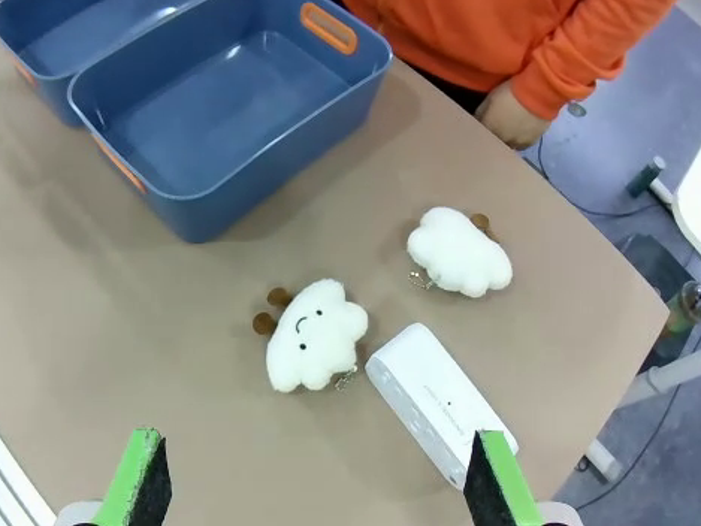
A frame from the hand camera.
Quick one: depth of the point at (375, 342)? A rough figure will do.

Approx. 487 mm

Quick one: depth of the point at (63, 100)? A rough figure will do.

Approx. 485 mm

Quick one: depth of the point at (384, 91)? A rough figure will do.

Approx. 616 mm

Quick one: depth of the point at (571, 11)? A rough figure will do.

Approx. 546 mm

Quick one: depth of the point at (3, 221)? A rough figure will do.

Approx. 479 mm

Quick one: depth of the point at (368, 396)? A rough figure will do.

Approx. 466 mm

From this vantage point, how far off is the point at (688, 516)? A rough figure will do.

Approx. 1321 mm

